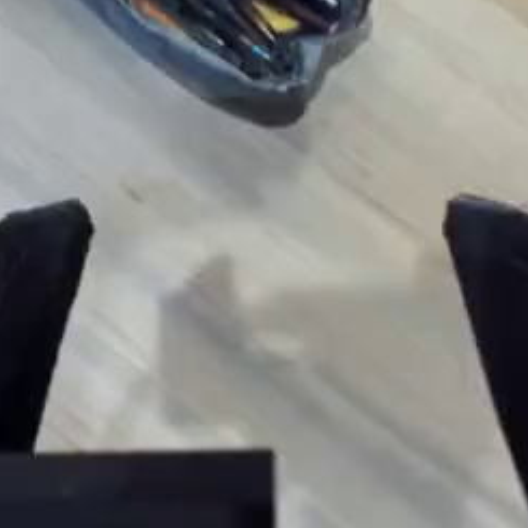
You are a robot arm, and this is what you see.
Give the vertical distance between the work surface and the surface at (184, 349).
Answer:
0.0 inches
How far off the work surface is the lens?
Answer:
17.0 inches
